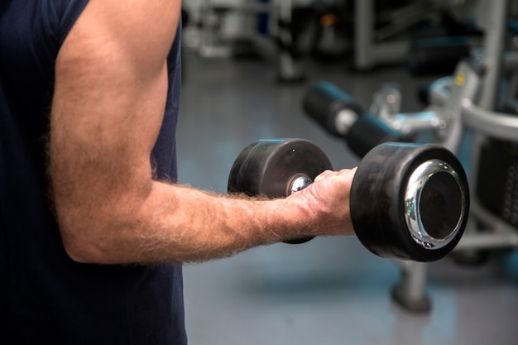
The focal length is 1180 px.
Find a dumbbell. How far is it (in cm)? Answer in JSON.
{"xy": [380, 192], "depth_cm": 131.8}
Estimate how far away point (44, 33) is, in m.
1.226
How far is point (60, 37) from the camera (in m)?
1.218
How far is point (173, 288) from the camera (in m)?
1.447
